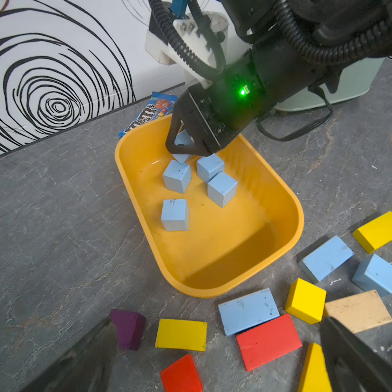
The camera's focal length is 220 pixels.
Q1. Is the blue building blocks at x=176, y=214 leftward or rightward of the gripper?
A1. Going by the photo, left.

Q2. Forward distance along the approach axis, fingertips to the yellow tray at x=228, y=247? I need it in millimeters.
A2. 163 millimeters forward.

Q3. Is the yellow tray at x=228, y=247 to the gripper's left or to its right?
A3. Hmm, right.

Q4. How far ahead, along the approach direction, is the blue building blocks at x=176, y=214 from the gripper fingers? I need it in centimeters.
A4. 17 centimeters or so.

